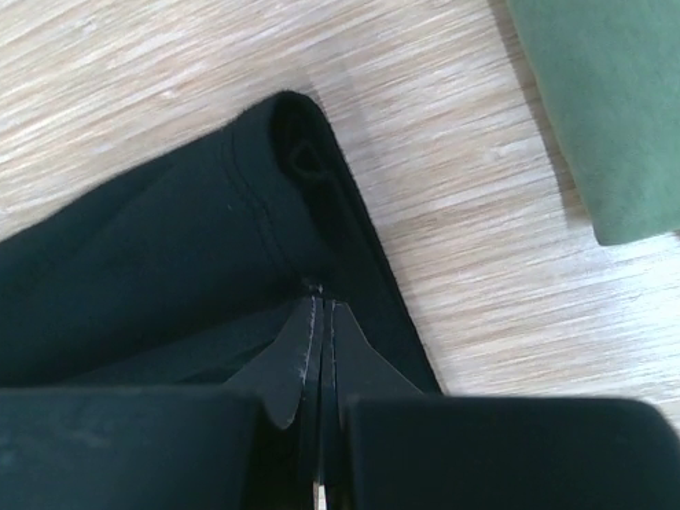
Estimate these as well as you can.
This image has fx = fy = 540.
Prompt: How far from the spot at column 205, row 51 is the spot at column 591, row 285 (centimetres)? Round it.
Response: The distance is about 16 centimetres.

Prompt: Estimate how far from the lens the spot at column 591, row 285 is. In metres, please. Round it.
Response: The camera is 0.19 metres from the spot at column 591, row 285.

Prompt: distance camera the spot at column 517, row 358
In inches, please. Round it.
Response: Roughly 8 inches.

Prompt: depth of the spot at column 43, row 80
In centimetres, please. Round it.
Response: 22 centimetres, roughly.

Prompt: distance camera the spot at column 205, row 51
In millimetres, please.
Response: It's about 203 millimetres away.

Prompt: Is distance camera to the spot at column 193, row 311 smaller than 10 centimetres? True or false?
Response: false

